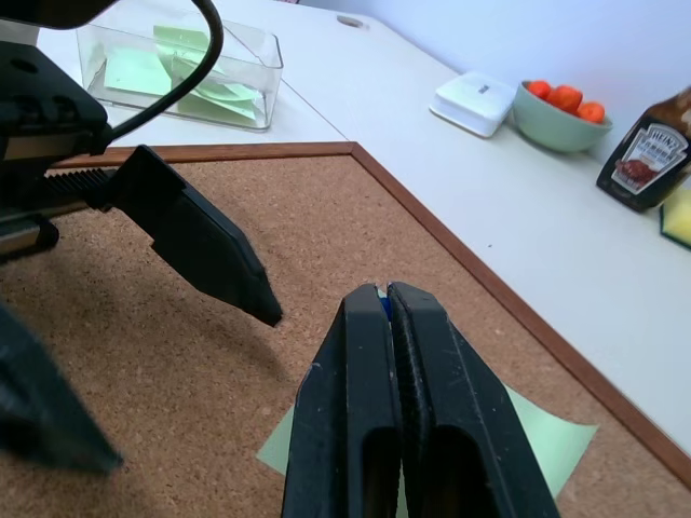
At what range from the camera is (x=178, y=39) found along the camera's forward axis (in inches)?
14.60

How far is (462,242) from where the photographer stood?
0.296 meters

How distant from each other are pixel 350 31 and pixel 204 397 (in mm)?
697

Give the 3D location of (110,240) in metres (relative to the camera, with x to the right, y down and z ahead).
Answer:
(-0.111, -0.010, 0.203)

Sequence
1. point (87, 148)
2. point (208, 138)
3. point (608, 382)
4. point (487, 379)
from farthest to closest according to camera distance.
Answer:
1. point (208, 138)
2. point (608, 382)
3. point (87, 148)
4. point (487, 379)

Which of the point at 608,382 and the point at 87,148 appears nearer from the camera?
the point at 87,148

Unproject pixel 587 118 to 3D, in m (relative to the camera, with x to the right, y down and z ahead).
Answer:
(0.311, -0.178, 0.525)

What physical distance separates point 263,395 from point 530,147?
19.31 inches

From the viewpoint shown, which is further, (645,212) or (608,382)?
(645,212)

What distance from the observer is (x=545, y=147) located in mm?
544

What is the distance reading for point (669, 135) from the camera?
1.409ft

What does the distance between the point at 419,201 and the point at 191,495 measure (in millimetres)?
256

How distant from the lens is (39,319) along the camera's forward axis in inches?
6.40

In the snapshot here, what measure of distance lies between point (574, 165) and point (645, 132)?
8.7 cm

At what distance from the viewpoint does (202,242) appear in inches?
5.92

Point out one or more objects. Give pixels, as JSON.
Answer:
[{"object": "blue pushpin", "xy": [385, 305]}]

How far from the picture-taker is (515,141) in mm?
525

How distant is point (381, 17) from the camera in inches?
32.10
